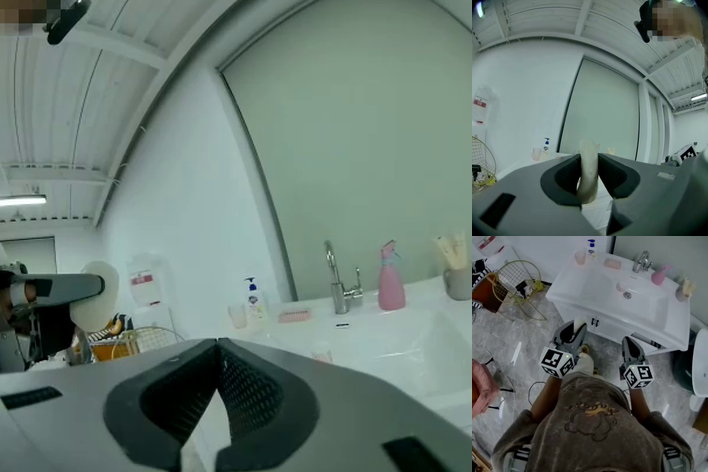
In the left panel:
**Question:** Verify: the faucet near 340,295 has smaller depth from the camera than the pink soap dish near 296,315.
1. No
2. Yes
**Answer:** 2

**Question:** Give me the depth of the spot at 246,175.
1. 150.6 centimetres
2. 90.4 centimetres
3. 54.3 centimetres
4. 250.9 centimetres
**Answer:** 2

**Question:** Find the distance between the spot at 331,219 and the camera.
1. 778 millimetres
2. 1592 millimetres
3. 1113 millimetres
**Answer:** 1

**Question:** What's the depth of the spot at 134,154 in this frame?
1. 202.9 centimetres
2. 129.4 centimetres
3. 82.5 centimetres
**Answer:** 1

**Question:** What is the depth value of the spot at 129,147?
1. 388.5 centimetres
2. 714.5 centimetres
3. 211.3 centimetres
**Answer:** 3

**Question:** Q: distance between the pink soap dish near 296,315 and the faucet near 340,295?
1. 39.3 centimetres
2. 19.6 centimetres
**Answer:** 2

